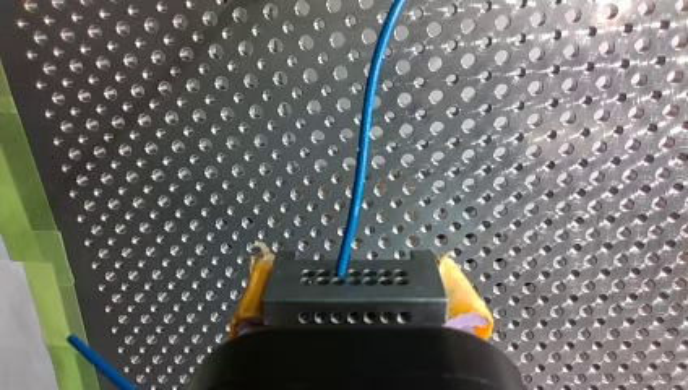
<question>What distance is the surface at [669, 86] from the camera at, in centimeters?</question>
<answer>29.4 cm.</answer>
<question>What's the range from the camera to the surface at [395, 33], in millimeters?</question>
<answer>301 mm.</answer>
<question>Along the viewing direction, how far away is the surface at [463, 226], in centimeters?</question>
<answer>34.0 cm.</answer>
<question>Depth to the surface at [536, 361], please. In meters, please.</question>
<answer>0.373 m.</answer>
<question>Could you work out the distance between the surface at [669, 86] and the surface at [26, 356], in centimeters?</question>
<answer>53.7 cm.</answer>
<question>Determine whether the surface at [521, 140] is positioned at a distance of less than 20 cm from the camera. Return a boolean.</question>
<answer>False</answer>
